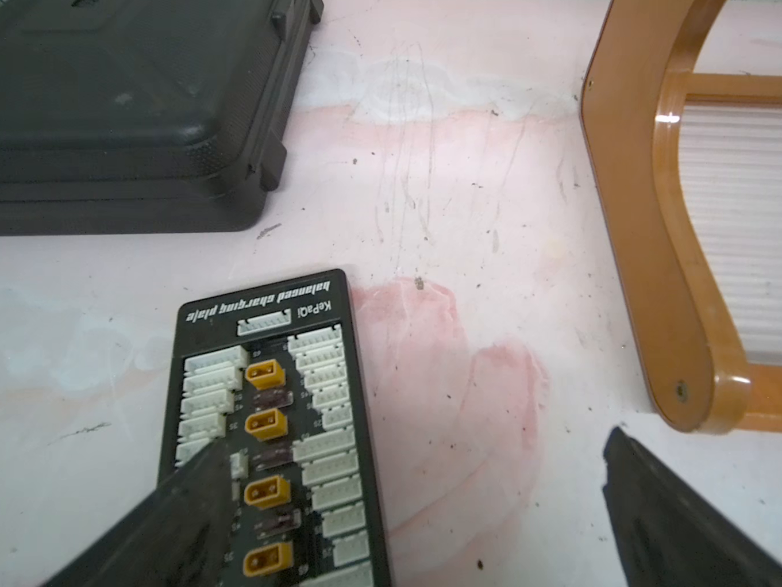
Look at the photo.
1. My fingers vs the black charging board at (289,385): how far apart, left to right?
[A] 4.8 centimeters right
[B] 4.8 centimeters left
[B] 4.8 centimeters left
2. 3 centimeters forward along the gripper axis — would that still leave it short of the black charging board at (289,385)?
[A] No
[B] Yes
[B] Yes
